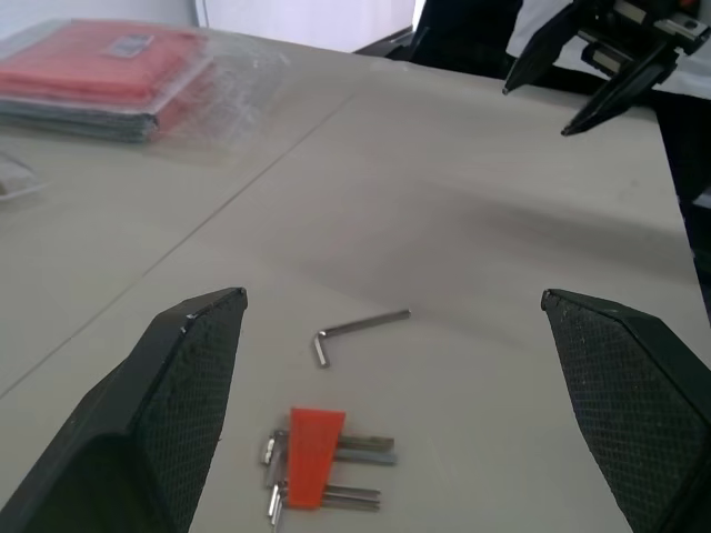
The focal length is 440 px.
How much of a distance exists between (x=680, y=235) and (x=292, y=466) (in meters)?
0.385

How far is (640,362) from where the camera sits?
0.068 meters

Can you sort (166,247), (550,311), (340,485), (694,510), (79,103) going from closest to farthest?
1. (694,510)
2. (550,311)
3. (340,485)
4. (166,247)
5. (79,103)

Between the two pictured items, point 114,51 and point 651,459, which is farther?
point 114,51

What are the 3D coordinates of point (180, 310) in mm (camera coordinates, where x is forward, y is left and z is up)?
(80, 32, -7)

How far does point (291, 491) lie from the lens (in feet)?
0.675

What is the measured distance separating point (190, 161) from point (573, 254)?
1.189 ft

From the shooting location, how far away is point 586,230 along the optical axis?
38.3cm

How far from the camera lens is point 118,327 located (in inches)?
10.87

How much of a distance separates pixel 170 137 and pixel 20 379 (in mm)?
297

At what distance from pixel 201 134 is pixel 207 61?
0.114 m

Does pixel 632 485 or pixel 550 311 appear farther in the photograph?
pixel 550 311

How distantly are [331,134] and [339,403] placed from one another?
0.337 metres

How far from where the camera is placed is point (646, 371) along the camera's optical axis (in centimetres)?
6.7

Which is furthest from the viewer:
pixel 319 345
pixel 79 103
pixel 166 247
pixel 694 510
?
pixel 79 103

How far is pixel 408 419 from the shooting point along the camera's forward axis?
238 millimetres

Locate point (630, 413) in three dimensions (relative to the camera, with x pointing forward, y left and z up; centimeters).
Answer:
(7.1, -4.5, -2.4)

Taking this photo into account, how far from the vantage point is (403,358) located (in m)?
0.268

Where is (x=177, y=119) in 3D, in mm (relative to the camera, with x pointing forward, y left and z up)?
(466, 190, 160)

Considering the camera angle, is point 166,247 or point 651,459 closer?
point 651,459

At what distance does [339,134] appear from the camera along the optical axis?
494mm

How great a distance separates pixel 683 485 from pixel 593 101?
260 mm

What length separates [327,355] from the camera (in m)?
0.266
